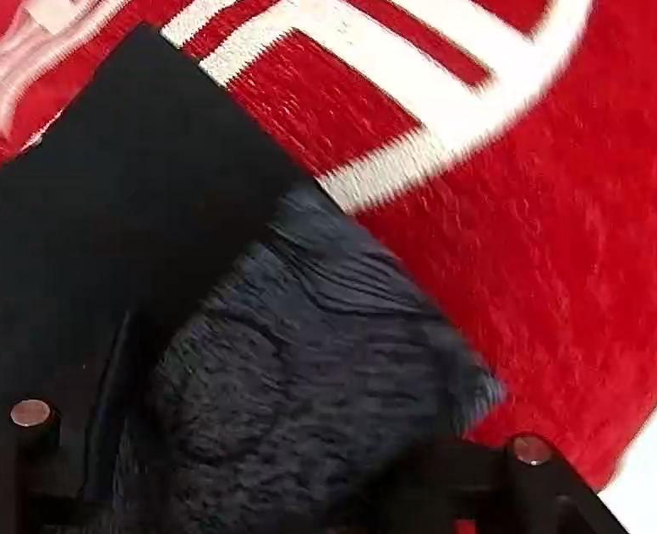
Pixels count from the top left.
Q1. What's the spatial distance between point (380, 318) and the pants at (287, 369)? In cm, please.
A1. 2.1 cm

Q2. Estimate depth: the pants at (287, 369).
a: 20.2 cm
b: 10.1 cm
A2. b: 10.1 cm

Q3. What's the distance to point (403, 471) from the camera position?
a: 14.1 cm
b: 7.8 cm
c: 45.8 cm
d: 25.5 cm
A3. b: 7.8 cm

